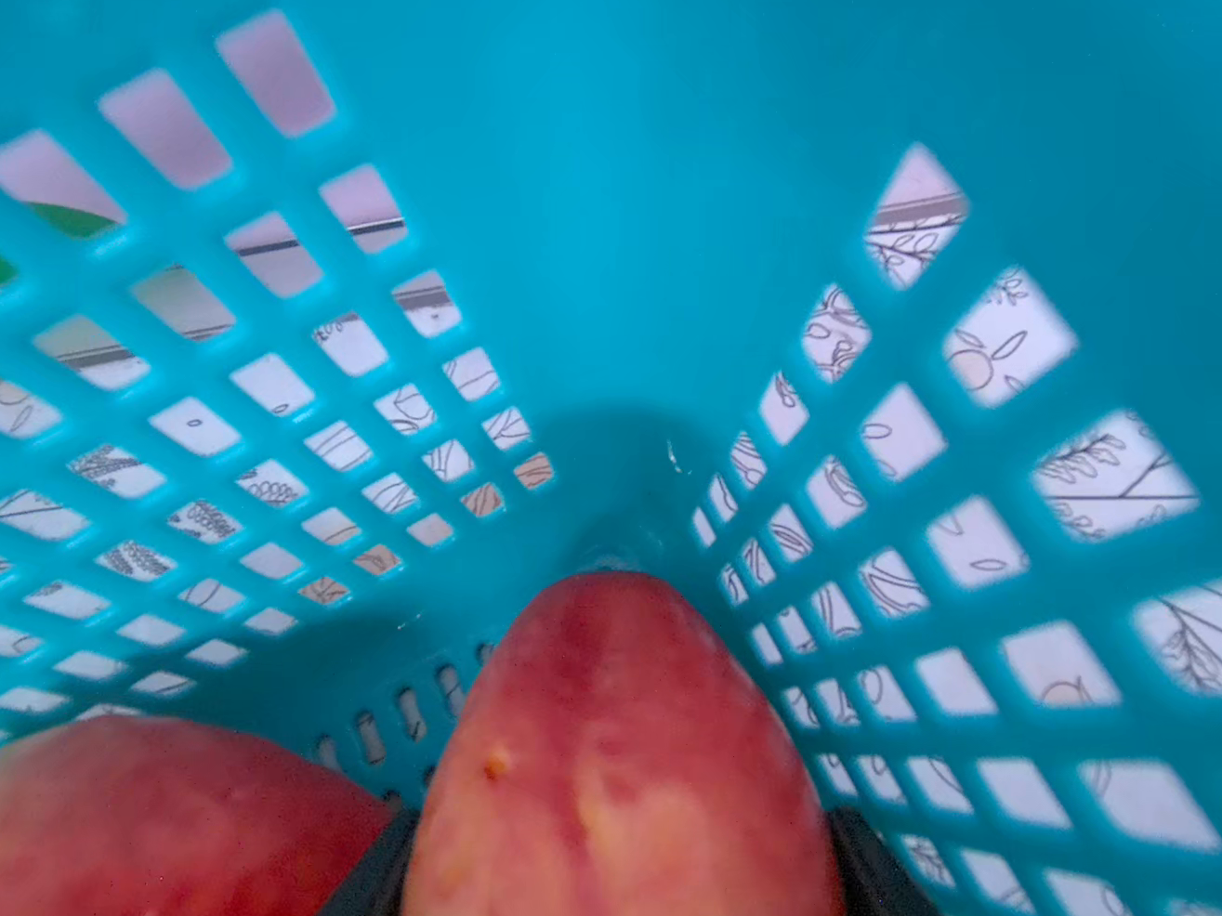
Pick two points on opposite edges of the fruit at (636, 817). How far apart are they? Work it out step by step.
Physical size ≈ 5.2 cm
Edge pixels: (423, 817), (822, 817)
Size in pixels = 822 − 423 = 399 px
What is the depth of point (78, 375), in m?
0.070
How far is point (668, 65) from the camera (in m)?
0.061
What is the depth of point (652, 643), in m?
0.091
